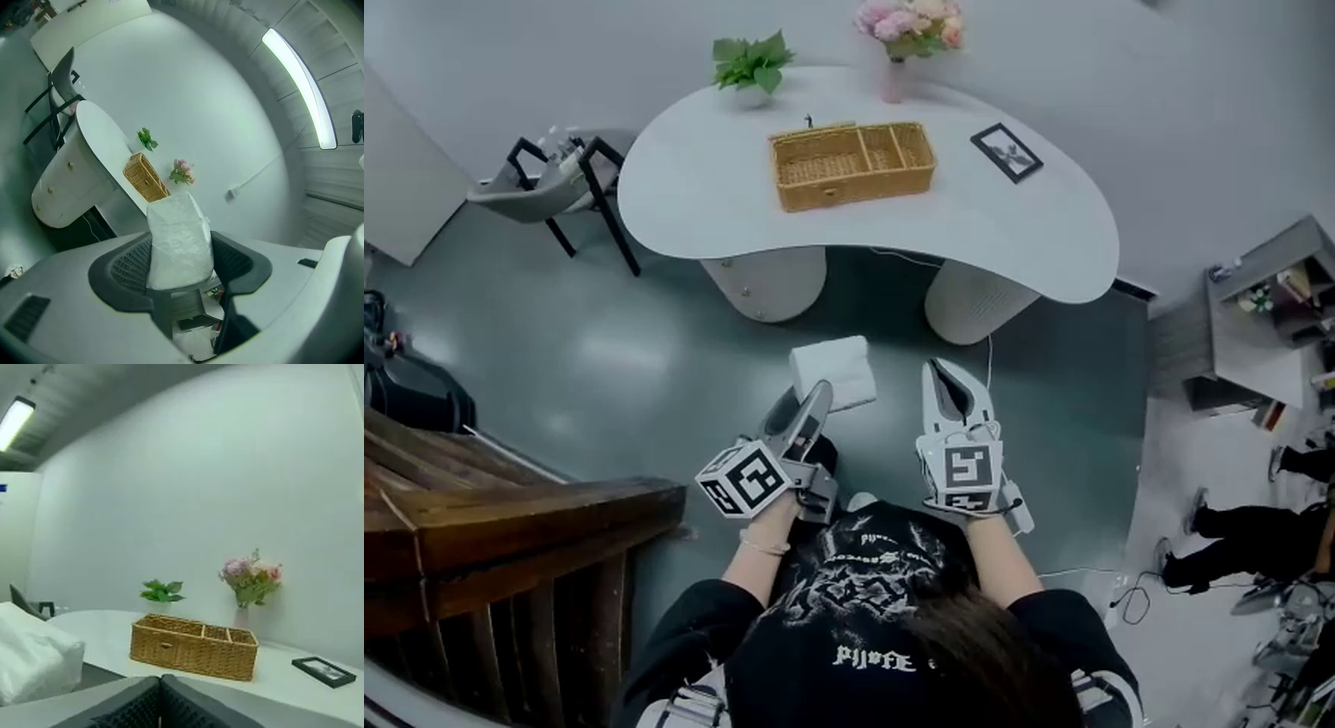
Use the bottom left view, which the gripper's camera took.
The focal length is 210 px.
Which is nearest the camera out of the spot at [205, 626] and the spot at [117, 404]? the spot at [205, 626]
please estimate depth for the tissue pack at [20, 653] around 0.11 meters
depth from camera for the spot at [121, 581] around 1.33 meters
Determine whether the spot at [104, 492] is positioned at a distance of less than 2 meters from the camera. yes
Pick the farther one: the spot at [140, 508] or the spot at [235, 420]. the spot at [140, 508]
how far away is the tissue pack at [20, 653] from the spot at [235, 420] around 1.28 meters
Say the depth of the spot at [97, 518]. around 1.60 meters
